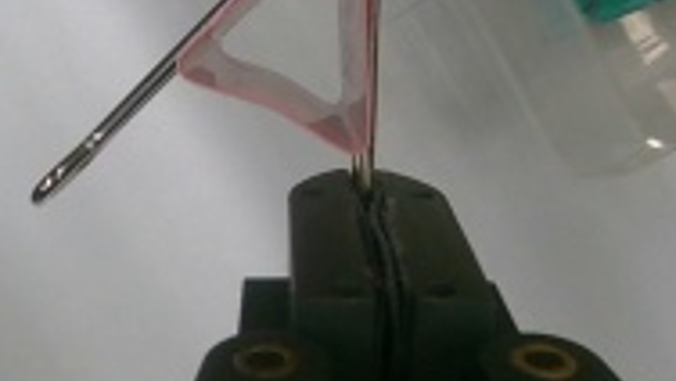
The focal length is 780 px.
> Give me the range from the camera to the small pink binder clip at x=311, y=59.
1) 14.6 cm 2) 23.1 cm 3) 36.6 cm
2) 23.1 cm
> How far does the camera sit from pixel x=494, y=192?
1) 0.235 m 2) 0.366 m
1) 0.235 m
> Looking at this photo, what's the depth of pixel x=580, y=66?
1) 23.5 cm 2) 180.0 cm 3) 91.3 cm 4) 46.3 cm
1) 23.5 cm
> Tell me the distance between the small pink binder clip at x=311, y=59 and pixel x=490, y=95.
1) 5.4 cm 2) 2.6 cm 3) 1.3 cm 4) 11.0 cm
1) 5.4 cm
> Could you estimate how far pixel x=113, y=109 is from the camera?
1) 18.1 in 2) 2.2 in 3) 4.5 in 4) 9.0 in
4) 9.0 in
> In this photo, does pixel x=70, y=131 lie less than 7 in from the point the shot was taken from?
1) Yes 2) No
2) No
